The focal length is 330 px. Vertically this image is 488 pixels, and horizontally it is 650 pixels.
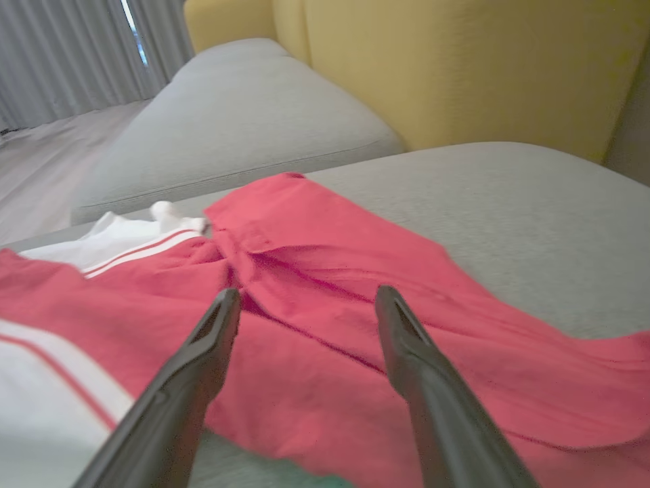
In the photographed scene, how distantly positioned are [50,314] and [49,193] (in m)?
1.779

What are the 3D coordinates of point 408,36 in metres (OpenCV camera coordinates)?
(0.124, -0.309, 0.529)

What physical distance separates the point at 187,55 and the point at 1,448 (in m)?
3.576

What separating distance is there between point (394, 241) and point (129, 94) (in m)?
3.693

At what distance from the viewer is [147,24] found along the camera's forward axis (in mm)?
2849

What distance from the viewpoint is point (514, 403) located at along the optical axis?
12.0cm

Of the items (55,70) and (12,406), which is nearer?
(12,406)

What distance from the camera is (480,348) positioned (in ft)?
0.423

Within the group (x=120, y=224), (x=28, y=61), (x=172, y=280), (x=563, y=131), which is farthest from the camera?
(x=28, y=61)

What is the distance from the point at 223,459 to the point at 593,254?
23.4cm

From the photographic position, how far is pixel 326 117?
588 mm

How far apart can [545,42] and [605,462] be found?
19.68 inches

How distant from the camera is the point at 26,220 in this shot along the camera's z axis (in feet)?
4.154

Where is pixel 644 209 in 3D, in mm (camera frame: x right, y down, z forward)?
(237, -26, 257)

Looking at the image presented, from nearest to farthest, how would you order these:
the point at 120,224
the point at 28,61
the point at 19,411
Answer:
the point at 19,411 → the point at 120,224 → the point at 28,61

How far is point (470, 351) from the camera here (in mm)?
129

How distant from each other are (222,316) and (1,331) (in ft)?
0.512

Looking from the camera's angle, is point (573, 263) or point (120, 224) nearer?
point (573, 263)

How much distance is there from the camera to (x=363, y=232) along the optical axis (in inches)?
8.12

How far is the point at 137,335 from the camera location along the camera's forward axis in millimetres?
139

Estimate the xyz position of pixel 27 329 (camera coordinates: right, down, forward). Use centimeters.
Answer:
(-15.3, 4.3, 15.5)

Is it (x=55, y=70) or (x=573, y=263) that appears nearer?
(x=573, y=263)

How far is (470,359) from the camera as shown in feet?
0.422
